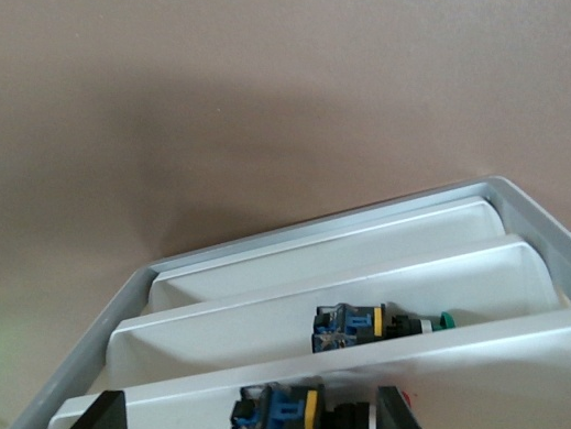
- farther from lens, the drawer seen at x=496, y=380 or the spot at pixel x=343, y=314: spot at pixel x=343, y=314
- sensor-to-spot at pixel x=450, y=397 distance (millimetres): 176
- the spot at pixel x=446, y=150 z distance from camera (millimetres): 292
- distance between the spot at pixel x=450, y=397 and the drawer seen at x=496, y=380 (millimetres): 20
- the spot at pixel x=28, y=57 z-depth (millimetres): 299
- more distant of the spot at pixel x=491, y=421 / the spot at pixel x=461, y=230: spot at pixel x=461, y=230
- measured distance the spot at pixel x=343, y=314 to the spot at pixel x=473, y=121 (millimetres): 153
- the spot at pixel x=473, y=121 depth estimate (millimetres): 282
